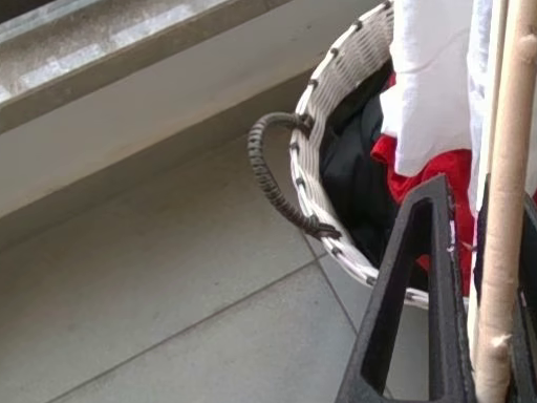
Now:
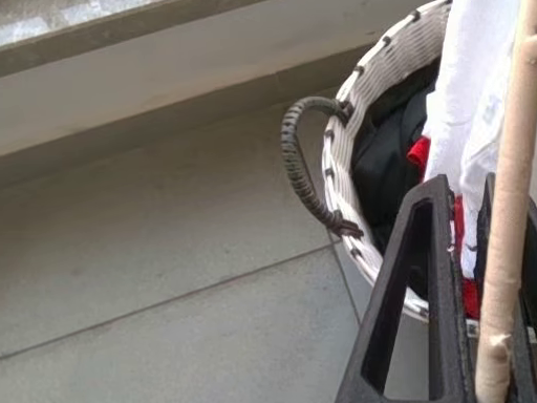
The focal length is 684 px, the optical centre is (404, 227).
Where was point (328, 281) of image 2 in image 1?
[318, 295]
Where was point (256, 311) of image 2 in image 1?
[253, 335]
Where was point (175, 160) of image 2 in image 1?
[152, 204]
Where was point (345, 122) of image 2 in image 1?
[308, 134]
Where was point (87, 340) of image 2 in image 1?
[93, 390]
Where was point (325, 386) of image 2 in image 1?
[331, 395]
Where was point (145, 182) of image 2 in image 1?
[126, 230]
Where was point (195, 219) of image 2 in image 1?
[181, 258]
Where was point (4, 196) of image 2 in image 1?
out of view
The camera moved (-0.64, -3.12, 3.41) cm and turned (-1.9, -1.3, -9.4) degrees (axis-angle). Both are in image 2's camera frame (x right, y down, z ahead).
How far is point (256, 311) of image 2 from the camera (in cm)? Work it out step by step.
Match in image 1: (253, 335)
Lens distortion: small
Without the rotation = (253, 335) rotated by (1.9, 1.3, 9.4) degrees = (256, 287)
Shift in y = 287 - 311 = -24 px
Pixels from centre = 287 - 227 = 60 px
Depth = (focal length * move down - pixels from centre * move ahead) / shift = (684 * (-3.12) - 60 * 3.41) / (-24) = (-2134.08 - 204.6) / (-24) = -2338.68 / (-24) = 97.4 cm
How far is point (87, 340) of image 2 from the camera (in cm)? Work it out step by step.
Match in image 1: (93, 390)
Lens distortion: small
Without the rotation = (93, 390) rotated by (1.9, 1.3, 9.4) degrees = (93, 314)
Shift in y = 314 - 340 = -26 px
Pixels from centre = 314 - 227 = 87 px
Depth = (focal length * move down - pixels from centre * move ahead) / shift = (684 * (-3.12) - 87 * 3.41) / (-26) = (-2134.08 - 296.67) / (-26) = -2430.75 / (-26) = 93.5 cm
